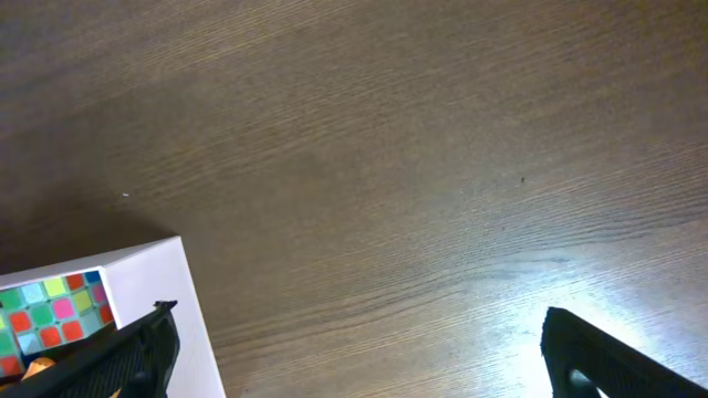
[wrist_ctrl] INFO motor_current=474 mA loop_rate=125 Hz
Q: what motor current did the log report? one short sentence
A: The log reported a motor current of 474 mA.
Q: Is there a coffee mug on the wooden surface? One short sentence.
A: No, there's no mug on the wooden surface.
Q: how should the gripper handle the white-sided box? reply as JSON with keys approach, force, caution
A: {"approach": "line up with the thin side wall and close slowly", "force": "gentle", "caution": "keep it level so nothing inside spills"}
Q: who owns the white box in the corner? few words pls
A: Can't tell from the photo.
Q: How far off is the spot at pixel 83,178 from whoever took this picture (millimetres)? Leave out the unit.
A: 331
Q: Give me the range from the camera to the point at 50,315. In millimetres, please. Leave out the unit.
A: 282
